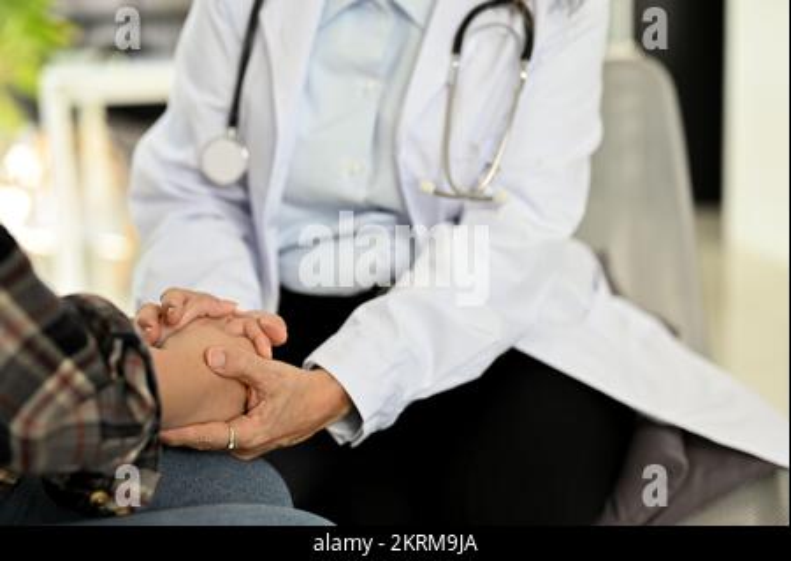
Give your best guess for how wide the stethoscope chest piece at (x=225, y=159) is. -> 0.05 meters
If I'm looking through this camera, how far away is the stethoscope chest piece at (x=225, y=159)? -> 2.04 meters
